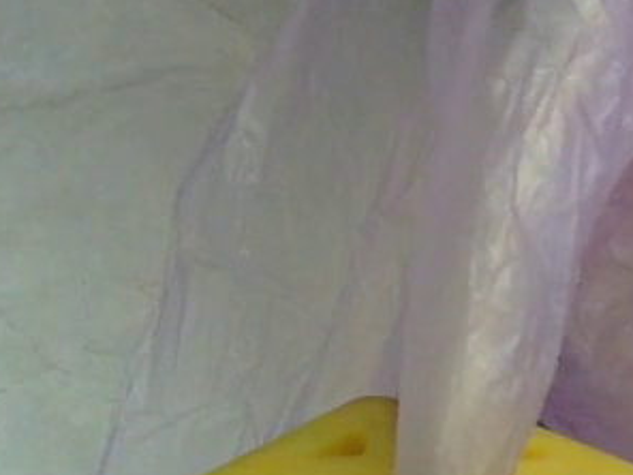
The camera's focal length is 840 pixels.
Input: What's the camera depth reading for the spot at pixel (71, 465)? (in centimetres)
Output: 35.2 centimetres
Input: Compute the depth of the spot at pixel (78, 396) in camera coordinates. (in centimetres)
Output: 35.2 centimetres
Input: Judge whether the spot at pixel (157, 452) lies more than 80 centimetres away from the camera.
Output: no
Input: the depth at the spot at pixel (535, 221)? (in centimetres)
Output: 7.0 centimetres
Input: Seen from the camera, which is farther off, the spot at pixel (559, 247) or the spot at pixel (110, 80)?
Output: the spot at pixel (110, 80)
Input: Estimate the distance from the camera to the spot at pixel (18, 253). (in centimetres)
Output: 34.5 centimetres
